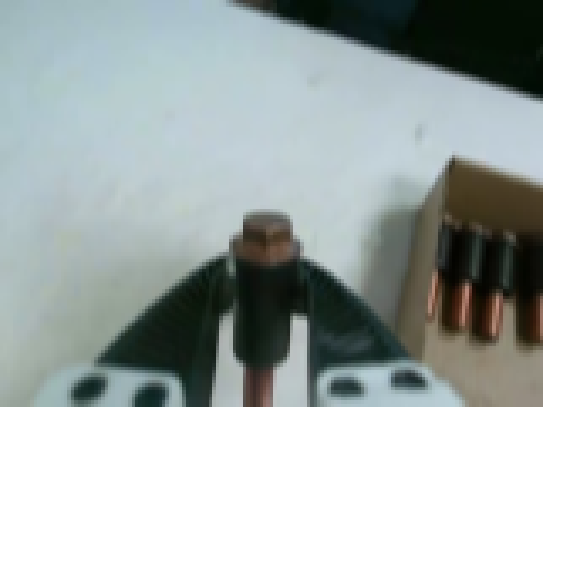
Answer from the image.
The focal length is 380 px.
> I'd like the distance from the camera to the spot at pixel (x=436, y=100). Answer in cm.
37.0
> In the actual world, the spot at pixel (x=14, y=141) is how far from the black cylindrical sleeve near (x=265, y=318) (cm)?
26.3
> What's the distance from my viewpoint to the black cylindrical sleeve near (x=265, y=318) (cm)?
12.1
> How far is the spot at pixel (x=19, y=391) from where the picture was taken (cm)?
18.3
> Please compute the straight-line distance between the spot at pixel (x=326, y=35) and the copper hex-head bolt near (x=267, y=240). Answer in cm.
37.1
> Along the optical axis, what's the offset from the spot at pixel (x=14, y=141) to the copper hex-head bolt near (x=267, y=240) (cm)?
-16.7
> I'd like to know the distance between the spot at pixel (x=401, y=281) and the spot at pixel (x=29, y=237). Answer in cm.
23.3
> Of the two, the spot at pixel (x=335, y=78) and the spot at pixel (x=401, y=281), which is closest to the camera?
spot at pixel (x=401, y=281)
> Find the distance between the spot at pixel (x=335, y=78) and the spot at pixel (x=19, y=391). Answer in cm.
33.9
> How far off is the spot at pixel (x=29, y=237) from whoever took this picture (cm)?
23.5
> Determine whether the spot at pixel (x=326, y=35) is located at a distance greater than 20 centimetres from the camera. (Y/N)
Y
